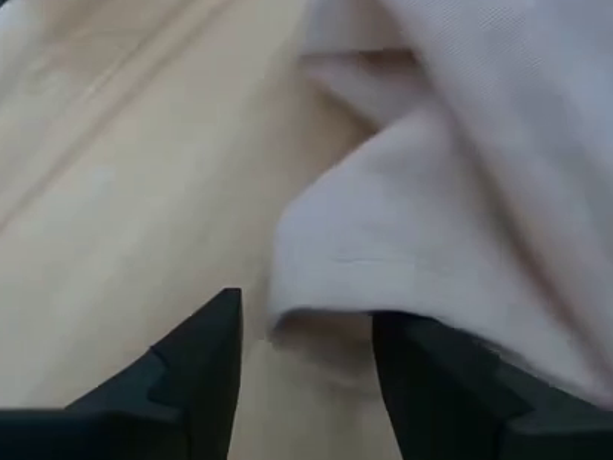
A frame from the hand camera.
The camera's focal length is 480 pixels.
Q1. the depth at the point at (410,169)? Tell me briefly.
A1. The scene depth at the point at (410,169) is 0.119 m.

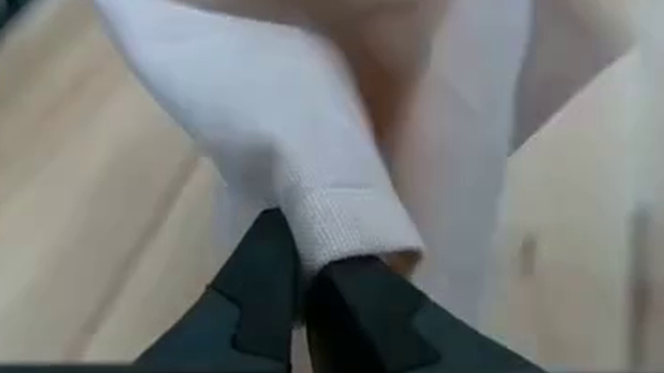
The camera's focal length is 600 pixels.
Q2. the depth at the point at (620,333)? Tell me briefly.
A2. The scene depth at the point at (620,333) is 0.306 m.

